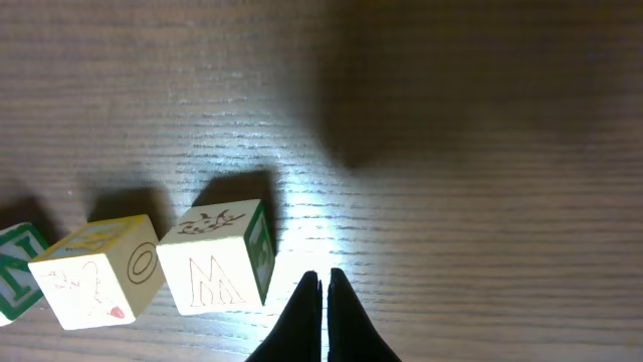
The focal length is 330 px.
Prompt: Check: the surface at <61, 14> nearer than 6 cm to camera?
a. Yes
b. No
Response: b.

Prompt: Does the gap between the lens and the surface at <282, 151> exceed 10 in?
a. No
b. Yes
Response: a.

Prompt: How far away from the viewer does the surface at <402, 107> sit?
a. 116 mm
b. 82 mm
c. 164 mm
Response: a.

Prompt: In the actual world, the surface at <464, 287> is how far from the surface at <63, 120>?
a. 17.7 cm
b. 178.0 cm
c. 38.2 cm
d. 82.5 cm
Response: a.

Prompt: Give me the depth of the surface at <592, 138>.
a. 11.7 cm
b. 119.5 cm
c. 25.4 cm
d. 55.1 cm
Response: a.

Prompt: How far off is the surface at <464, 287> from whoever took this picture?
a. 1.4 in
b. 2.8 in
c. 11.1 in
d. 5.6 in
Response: d.

